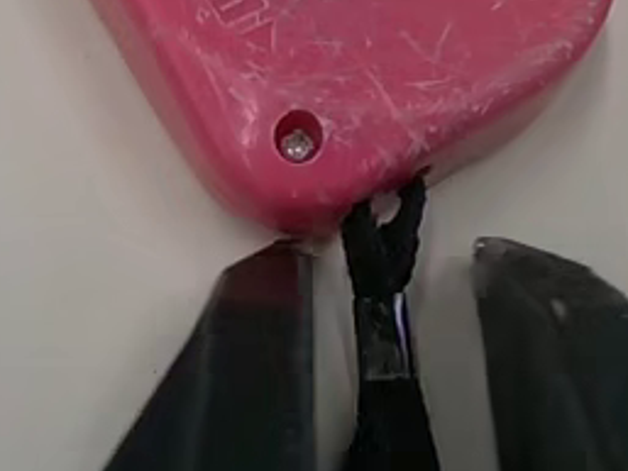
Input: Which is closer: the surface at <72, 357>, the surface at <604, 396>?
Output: The surface at <604, 396> is nearer.
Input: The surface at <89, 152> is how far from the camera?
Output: The depth is 11 cm.
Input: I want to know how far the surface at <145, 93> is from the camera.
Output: Looks like 11 cm.
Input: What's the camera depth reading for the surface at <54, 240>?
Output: The camera is 10 cm from the surface at <54, 240>.
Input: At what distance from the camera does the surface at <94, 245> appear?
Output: 10 cm or so.
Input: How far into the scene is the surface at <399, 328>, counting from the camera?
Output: Roughly 9 cm from the viewpoint.
